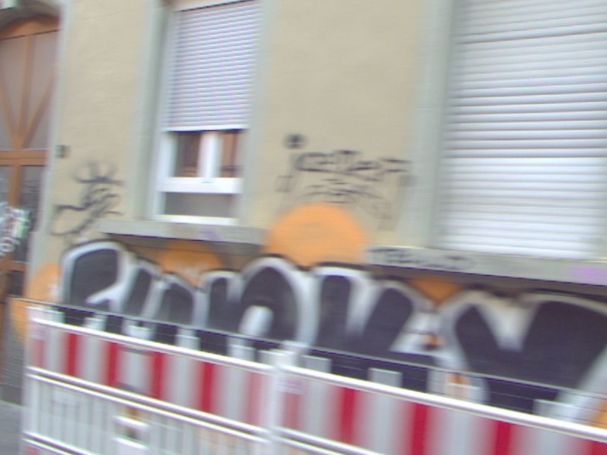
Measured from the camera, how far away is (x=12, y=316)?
25.5ft

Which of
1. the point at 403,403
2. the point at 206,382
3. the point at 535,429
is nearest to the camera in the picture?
the point at 535,429

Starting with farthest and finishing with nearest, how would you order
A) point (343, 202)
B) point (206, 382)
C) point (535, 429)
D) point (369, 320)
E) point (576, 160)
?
point (343, 202) > point (369, 320) > point (576, 160) > point (206, 382) > point (535, 429)

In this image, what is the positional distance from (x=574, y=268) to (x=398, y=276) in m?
1.27

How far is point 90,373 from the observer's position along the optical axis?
4598mm

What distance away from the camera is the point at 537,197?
4813 millimetres

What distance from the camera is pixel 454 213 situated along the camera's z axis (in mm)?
5167

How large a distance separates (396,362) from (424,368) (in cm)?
20

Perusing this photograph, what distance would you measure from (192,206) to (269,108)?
1.28m

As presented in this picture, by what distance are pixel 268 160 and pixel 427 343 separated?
1993 mm

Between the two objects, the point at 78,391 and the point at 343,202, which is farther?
the point at 343,202

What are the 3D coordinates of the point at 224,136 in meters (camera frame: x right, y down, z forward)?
(-0.64, -0.72, 6.70)

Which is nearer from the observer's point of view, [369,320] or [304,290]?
[369,320]

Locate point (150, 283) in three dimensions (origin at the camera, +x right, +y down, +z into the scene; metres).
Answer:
(-1.28, 0.47, 6.73)

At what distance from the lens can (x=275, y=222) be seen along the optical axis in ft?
19.4

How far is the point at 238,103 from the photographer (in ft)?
21.6

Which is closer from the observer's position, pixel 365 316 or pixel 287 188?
pixel 365 316

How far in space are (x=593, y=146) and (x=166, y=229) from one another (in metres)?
3.45

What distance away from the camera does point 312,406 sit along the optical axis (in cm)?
354

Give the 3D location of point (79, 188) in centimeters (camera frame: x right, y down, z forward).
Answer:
(-206, -32, 754)

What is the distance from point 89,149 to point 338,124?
288cm

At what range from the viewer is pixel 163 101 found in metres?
7.15

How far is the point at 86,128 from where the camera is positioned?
759 centimetres
